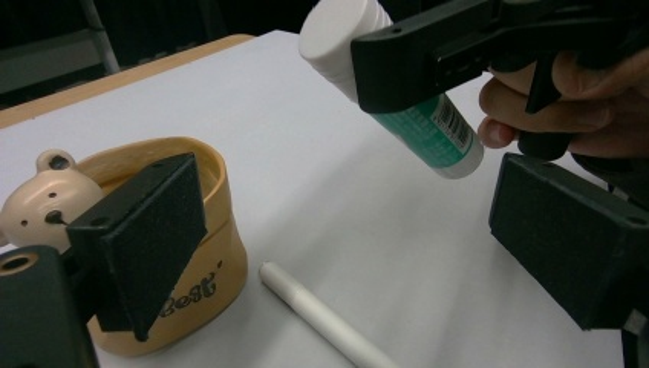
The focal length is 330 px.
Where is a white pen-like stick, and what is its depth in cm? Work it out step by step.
Pixel: (322, 322)
Opposite edges: (317, 332), (332, 313)
Apparent span = √((332 − 317)² + (332 − 313)²) = 24 px
Real span ≈ 1.2 cm
Distance = focal length × real span ÷ apparent span = 330 × 1.2 ÷ 24 = 16.5 cm
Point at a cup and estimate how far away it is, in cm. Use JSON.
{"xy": [207, 279], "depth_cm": 15.4}
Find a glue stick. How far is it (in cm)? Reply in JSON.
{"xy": [437, 128], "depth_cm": 12.5}
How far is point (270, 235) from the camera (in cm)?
22.5
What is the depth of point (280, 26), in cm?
121.5
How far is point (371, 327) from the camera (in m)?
0.17
